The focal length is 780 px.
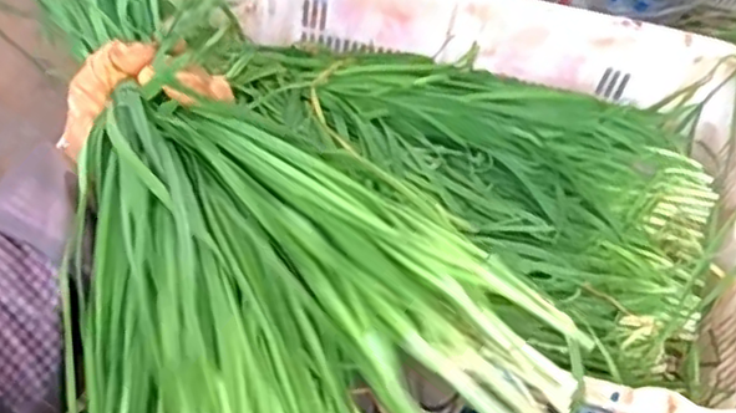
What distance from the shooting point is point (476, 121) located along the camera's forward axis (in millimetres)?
868

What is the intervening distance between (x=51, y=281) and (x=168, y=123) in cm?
11.1

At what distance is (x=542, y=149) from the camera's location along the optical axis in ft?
2.746

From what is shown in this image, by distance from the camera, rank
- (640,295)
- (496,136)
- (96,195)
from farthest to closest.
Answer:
(496,136)
(640,295)
(96,195)

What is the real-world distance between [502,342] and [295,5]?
648mm

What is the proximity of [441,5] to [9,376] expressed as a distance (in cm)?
66.2

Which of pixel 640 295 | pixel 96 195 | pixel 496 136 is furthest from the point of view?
pixel 496 136

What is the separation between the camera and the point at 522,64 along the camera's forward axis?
96.8cm

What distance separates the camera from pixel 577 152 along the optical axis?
32.88 inches

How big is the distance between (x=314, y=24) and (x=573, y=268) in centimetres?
46.2

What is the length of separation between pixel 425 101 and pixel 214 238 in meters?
0.547

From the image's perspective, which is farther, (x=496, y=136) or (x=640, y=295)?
(x=496, y=136)

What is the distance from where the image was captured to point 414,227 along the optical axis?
0.448 meters

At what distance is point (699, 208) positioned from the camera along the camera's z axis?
0.856m

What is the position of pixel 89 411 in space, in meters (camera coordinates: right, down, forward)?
(-0.139, 0.102, 0.370)

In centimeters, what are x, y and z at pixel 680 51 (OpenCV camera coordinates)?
(34.2, -16.7, 90.5)

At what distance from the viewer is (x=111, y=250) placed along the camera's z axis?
0.397m

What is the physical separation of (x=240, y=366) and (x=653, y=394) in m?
0.410

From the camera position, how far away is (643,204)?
0.836 m

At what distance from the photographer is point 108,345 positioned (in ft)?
1.247

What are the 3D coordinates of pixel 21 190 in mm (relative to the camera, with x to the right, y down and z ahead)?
(-201, -8, 439)

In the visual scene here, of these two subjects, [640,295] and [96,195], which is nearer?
[96,195]

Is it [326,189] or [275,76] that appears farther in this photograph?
[275,76]
